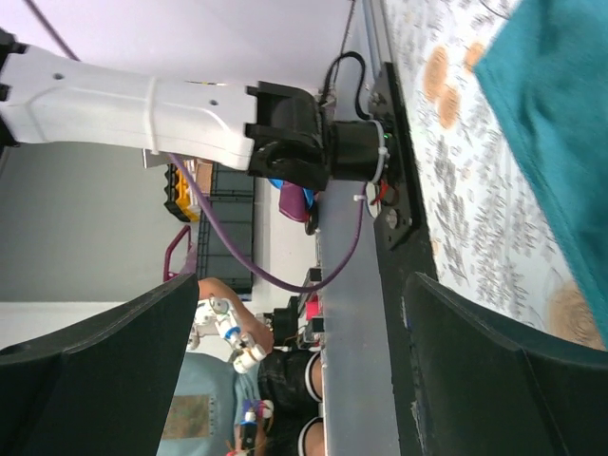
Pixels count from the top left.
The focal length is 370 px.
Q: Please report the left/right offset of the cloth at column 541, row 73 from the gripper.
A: Close to 0.112m right.
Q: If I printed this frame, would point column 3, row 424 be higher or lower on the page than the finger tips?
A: Point column 3, row 424 is lower in the frame.
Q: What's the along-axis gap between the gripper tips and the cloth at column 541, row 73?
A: About 0.087m, forward only.
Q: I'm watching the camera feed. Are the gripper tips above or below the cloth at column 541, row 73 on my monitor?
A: The gripper tips appear below the cloth at column 541, row 73 in the image.
